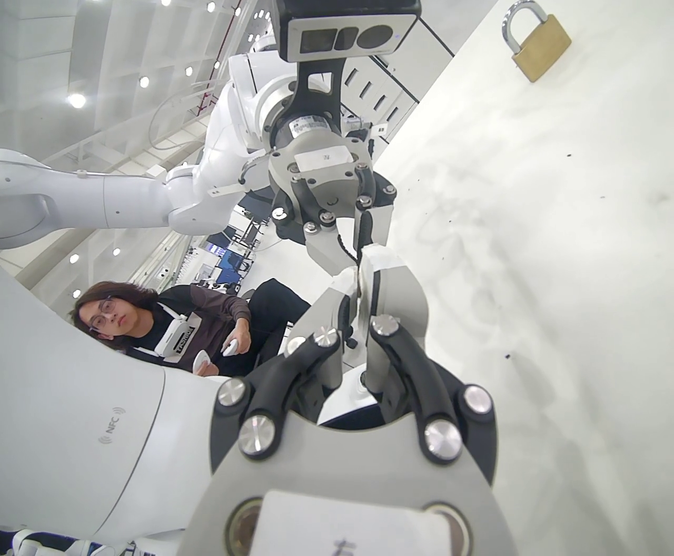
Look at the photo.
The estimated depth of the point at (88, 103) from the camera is three hundred twelve centimetres.
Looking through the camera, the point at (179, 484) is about twenty-seven centimetres away.
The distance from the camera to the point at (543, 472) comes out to eleven centimetres.
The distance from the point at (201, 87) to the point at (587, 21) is six hundred ninety-one centimetres.
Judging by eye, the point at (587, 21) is nineteen centimetres from the camera.
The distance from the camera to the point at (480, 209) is twenty-two centimetres.
